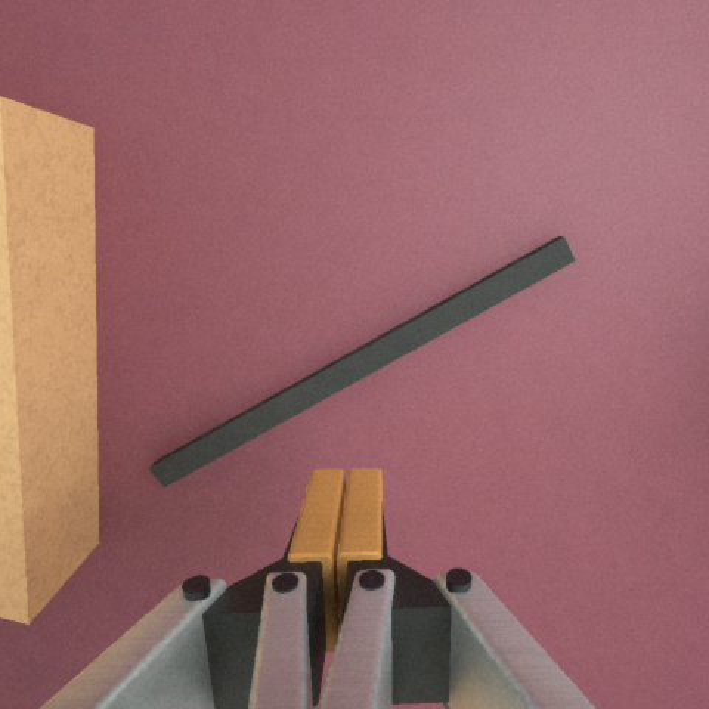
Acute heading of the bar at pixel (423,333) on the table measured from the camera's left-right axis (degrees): 30
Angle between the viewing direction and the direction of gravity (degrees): 15
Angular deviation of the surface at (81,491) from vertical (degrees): 0
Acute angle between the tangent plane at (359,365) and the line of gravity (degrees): 90
